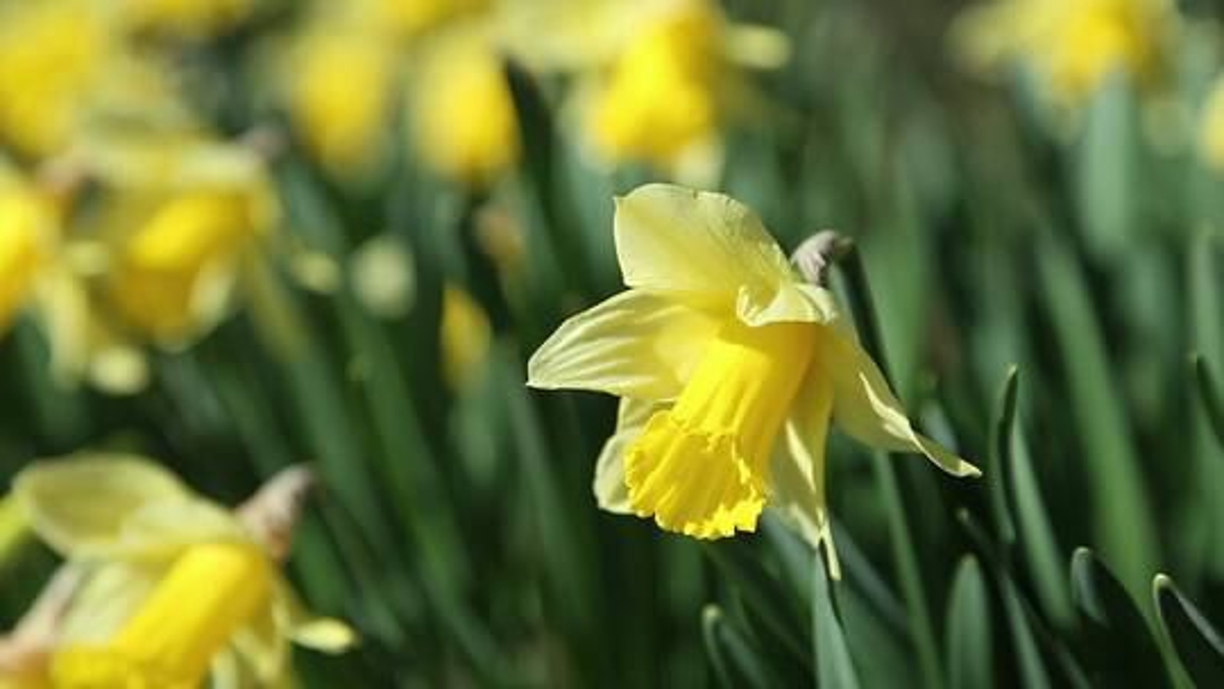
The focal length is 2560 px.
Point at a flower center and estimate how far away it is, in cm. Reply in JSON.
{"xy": [719, 434], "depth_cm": 40.9}
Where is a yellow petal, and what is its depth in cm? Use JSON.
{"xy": [116, 508], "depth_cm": 49.6}
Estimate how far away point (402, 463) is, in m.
0.59
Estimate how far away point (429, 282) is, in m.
0.57
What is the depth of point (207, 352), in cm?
62.2
